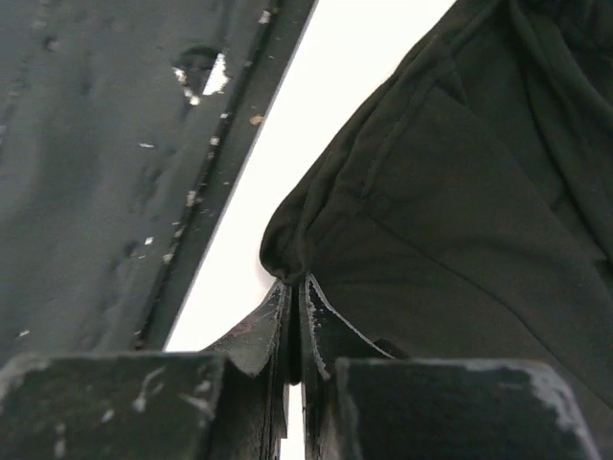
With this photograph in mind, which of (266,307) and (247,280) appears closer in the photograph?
(266,307)

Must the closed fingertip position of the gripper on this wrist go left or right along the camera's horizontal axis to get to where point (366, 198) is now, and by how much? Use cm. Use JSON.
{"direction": "right", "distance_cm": 2.9}

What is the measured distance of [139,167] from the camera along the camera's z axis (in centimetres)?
13.3

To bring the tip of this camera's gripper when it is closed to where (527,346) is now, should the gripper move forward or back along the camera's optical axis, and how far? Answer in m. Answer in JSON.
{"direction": "forward", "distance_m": 0.034}

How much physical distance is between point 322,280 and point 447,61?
106 mm

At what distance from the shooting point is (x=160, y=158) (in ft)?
0.442

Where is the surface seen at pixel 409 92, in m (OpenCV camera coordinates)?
(0.043, -0.058, 0.155)

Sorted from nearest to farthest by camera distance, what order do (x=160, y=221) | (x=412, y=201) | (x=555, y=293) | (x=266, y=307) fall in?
(x=266, y=307), (x=160, y=221), (x=412, y=201), (x=555, y=293)

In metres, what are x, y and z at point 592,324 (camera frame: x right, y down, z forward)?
(0.145, 0.046, 0.188)

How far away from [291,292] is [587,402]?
0.183 m

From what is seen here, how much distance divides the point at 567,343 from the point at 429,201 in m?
0.108

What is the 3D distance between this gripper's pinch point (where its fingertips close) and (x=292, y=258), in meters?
0.010

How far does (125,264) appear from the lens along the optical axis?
138mm

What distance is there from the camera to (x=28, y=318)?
13.1cm

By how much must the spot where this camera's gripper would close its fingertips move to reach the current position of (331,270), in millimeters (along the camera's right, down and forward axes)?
(15, -4, 11)

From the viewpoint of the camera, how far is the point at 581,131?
0.172 metres

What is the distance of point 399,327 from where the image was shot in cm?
17.0

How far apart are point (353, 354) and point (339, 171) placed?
91mm

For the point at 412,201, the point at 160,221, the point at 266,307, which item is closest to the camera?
the point at 266,307

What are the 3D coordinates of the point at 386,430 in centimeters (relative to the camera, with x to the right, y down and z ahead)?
(0.6, 1.6, 3.0)

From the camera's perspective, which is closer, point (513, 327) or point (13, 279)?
point (13, 279)

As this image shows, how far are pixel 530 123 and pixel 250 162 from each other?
132 mm

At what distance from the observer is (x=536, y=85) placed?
0.170 meters

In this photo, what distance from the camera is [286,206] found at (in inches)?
5.92

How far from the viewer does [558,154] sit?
0.574 ft

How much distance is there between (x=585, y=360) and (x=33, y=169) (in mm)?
261

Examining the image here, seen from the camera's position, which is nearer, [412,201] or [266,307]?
[266,307]
